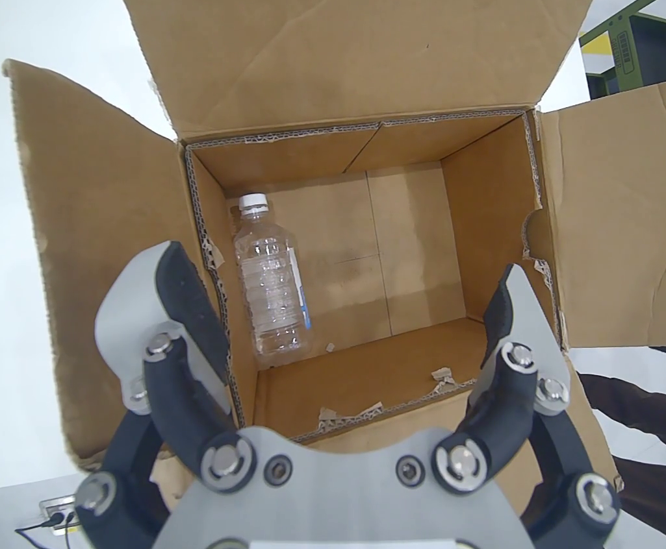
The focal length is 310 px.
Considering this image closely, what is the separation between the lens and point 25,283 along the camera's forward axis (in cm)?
33.6

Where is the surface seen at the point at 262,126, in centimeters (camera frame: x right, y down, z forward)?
(-5.1, -10.6, 21.6)

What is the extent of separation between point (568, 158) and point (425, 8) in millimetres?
187

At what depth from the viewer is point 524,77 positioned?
8.98 inches

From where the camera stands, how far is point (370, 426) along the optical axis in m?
0.25

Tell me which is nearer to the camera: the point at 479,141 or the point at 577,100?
the point at 479,141

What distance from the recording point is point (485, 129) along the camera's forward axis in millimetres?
293

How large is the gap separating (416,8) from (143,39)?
15.6 centimetres

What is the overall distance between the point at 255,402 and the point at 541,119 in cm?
37.4

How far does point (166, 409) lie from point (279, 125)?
0.20 meters

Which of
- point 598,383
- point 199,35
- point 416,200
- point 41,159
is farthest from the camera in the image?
point 598,383

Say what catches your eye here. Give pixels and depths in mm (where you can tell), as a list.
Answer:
- open cardboard box (489, 231): 350 mm
- clear plastic bottle (271, 284)

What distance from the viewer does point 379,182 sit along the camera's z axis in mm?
397

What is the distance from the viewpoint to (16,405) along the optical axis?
344 millimetres

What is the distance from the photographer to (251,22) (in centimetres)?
15.7

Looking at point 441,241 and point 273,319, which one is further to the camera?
point 441,241

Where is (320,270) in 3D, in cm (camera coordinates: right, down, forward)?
(-1.5, -0.6, 39.2)

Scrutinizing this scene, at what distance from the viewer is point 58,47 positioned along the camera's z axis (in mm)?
318
